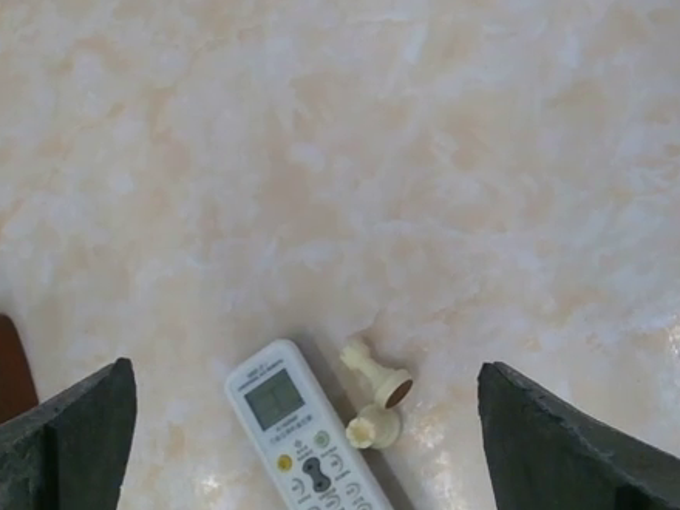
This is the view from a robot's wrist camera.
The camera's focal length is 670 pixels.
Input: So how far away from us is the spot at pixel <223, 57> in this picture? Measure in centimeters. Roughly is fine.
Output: 42 centimeters
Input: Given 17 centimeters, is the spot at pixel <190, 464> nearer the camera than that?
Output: no
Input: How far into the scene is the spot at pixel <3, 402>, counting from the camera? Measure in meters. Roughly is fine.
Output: 0.41 meters
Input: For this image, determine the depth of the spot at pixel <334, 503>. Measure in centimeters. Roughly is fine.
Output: 34 centimeters
